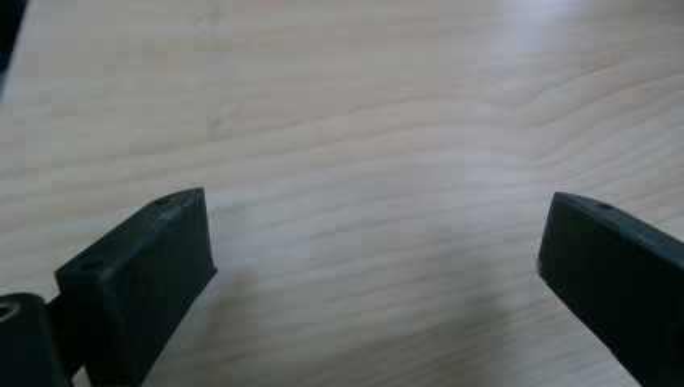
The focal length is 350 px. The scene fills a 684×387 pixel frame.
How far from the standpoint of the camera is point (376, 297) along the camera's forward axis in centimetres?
10.6

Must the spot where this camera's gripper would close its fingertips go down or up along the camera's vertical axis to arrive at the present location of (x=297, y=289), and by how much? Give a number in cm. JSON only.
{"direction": "down", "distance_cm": 2.2}

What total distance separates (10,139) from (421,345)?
160mm

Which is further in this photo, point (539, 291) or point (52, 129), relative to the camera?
point (52, 129)

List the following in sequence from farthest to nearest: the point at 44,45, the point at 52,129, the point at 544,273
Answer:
the point at 44,45
the point at 52,129
the point at 544,273

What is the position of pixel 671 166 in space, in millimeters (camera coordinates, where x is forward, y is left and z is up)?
(132, -125, 10)

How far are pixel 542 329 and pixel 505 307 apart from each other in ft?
0.04

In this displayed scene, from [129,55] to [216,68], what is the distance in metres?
0.04

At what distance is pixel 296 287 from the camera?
10.6 cm

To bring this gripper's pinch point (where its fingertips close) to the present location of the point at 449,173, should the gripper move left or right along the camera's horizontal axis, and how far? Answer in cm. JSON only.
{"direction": "right", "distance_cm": 2.9}

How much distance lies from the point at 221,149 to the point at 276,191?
2.8 centimetres

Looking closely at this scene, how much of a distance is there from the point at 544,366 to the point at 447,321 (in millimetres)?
29

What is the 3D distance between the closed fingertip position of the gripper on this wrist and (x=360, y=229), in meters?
0.006

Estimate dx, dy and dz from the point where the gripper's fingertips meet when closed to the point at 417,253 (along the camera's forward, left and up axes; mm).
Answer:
(-1, -14, -12)

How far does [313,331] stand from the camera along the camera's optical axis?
10.1 cm

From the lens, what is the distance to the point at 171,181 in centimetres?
12.2

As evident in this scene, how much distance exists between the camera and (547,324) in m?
0.10

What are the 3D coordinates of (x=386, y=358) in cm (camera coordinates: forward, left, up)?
(9.8, -1.2, -4.6)

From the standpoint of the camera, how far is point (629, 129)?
140mm

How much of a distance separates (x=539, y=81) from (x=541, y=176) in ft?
0.16

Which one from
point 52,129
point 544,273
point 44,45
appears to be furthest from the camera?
point 44,45

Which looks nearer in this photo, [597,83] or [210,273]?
[210,273]

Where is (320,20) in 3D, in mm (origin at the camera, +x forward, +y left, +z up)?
(166, 10, 83)

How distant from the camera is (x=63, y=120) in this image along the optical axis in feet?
0.44

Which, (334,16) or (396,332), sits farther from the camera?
(334,16)

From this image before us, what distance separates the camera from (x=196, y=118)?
0.14 metres

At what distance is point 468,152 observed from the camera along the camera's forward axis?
132mm
